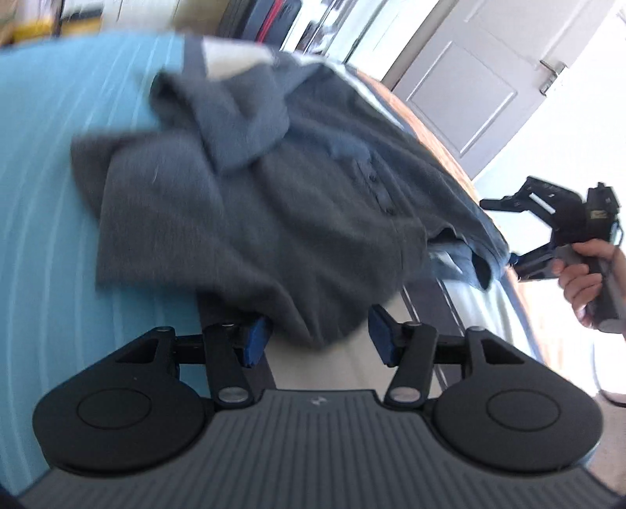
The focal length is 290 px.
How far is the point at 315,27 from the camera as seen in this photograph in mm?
1294

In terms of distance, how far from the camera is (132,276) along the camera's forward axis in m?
0.122

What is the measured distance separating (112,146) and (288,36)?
4.124 feet

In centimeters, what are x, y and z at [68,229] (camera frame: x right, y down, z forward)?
(-14.9, -1.0, 12.8)

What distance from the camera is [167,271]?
0.408 ft

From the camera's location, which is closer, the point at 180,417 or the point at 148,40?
the point at 180,417

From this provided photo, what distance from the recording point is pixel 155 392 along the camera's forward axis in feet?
0.185

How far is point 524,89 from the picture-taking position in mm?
1034

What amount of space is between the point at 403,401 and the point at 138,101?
30.5 cm

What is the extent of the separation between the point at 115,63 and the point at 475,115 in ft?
5.189

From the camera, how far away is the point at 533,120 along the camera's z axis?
107.0cm

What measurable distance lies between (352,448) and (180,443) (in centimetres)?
3.5

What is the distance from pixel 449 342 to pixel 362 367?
0.095m

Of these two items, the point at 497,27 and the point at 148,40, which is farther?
the point at 497,27

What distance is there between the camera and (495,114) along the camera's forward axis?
1194mm

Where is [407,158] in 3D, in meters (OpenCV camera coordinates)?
(0.102, -0.097, 0.305)

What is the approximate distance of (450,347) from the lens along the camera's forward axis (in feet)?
0.282

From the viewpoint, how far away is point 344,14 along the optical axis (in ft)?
6.237

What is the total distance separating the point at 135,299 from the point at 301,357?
97mm

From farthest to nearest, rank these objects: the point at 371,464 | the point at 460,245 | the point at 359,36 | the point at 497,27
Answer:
the point at 359,36 > the point at 497,27 > the point at 460,245 > the point at 371,464

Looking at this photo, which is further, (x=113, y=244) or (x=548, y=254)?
(x=548, y=254)

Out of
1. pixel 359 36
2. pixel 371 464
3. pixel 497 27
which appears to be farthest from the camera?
pixel 359 36

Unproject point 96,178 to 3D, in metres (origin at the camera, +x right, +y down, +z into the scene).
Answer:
(-0.142, -0.044, 0.146)
